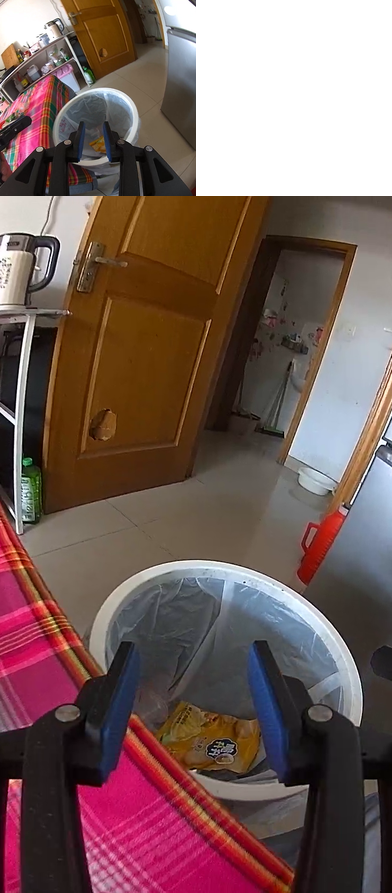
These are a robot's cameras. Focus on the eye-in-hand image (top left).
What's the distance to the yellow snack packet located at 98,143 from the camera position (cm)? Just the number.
34.4
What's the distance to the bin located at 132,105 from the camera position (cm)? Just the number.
22.4
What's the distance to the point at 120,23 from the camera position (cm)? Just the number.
95.2
